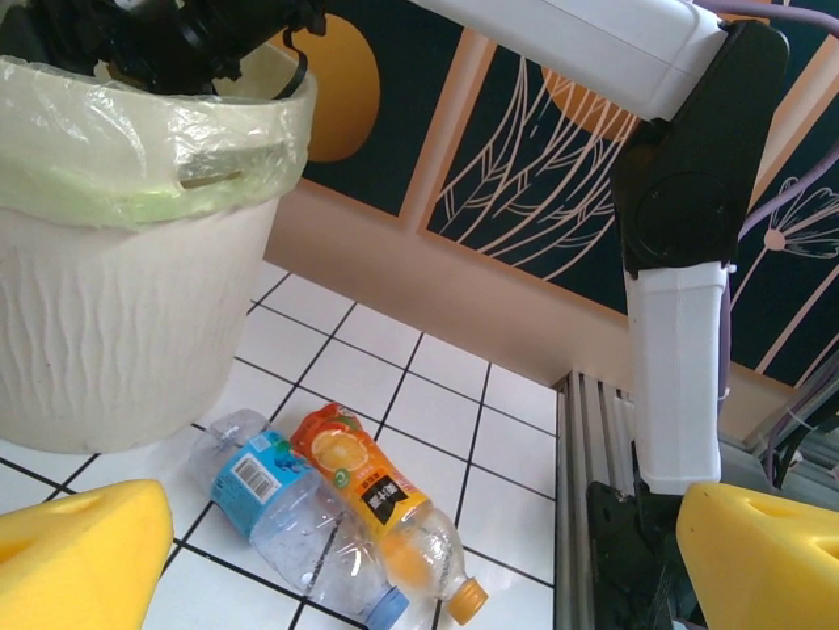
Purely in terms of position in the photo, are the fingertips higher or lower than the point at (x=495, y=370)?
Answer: Lower.
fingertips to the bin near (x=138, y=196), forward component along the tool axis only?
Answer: 20.5 centimetres.
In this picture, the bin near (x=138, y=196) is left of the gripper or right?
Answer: Left.
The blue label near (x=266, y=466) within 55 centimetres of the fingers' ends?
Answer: Yes.
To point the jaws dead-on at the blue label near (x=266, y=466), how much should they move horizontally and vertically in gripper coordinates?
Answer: Left: 11.3 centimetres, down: 19.4 centimetres.
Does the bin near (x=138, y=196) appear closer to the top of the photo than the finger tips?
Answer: Yes.
